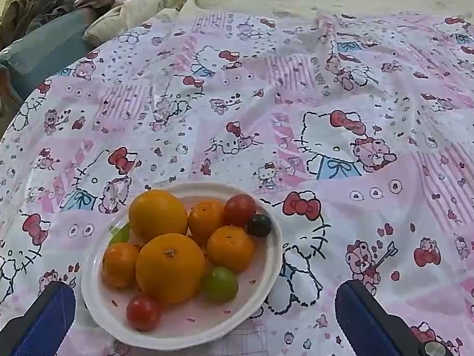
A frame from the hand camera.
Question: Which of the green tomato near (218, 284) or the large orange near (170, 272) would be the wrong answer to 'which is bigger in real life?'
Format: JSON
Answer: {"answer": "the green tomato"}

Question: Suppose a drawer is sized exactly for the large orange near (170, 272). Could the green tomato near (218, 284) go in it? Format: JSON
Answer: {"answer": "yes"}

